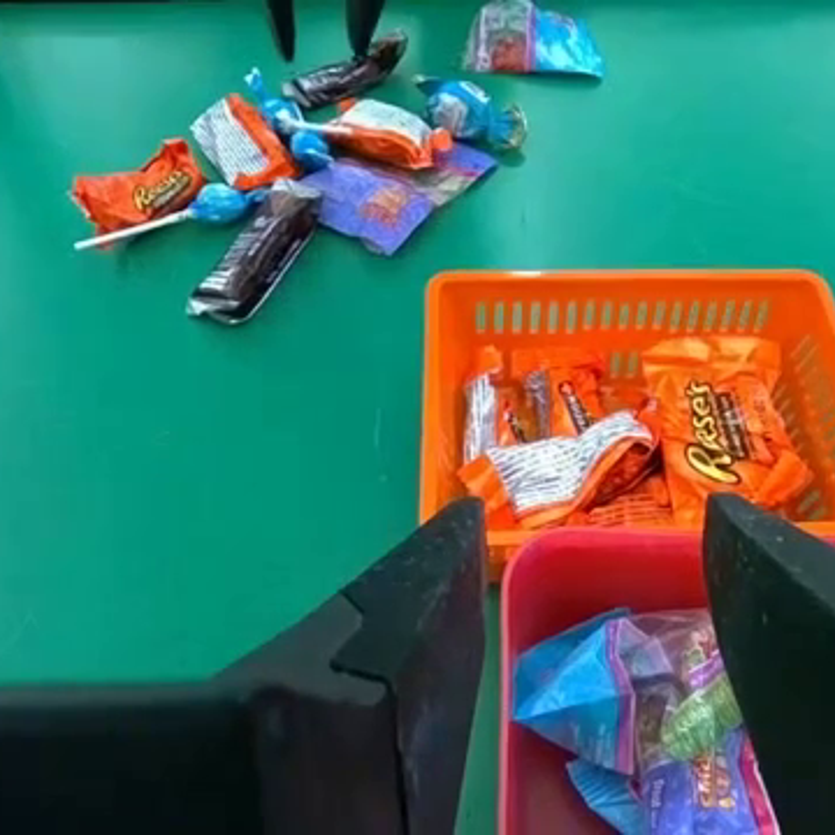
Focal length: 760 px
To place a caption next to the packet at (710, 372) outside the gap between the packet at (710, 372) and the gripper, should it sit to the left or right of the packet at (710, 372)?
Right

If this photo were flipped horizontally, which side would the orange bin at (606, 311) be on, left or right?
Left

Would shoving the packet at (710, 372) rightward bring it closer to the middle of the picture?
No

